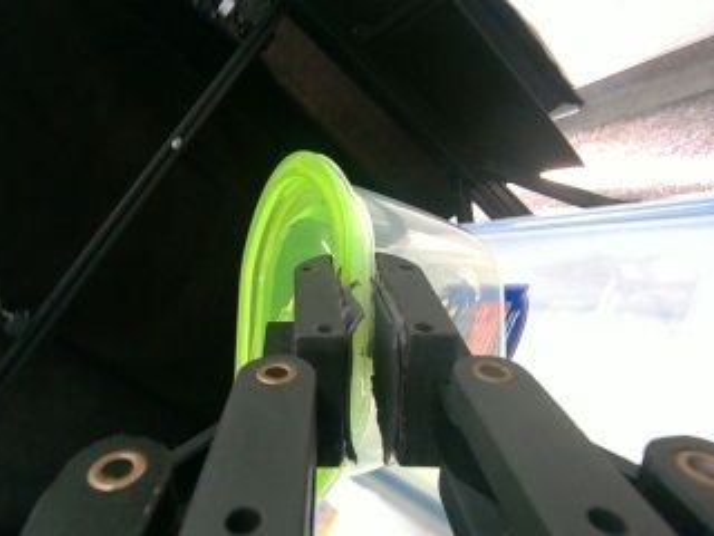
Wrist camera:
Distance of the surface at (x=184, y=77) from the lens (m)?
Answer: 1.138
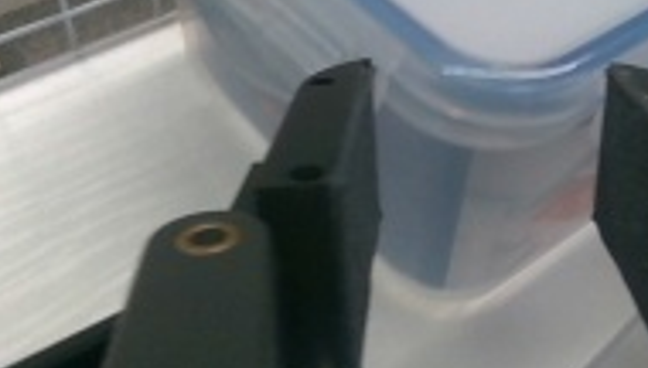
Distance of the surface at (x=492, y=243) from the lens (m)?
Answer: 0.143
